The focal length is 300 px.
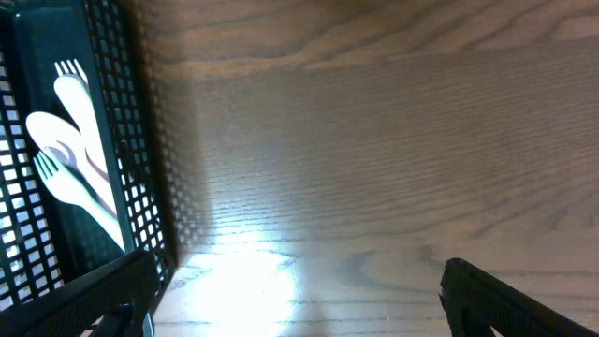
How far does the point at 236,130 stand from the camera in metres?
0.284

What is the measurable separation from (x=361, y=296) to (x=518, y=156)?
203 millimetres

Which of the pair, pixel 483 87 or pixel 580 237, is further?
pixel 580 237

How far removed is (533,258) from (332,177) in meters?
0.219

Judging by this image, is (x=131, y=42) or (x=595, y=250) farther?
(x=595, y=250)

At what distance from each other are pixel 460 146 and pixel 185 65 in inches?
10.43

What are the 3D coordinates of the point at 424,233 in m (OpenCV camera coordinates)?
(0.126, 0.065, 0.298)

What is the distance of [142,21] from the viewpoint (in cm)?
26.9

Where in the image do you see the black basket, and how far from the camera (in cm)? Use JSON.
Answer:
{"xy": [140, 140], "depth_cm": 25.7}

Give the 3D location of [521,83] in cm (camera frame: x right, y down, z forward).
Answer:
(20.6, -7.6, 27.5)

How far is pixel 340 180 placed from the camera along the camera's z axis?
290 mm

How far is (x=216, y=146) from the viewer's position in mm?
287

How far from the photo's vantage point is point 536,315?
6.1 cm

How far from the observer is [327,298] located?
30.9 cm

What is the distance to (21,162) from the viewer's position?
26.0 centimetres

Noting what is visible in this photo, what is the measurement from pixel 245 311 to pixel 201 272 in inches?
2.39

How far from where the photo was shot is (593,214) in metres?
0.293

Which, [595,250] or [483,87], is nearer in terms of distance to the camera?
[483,87]
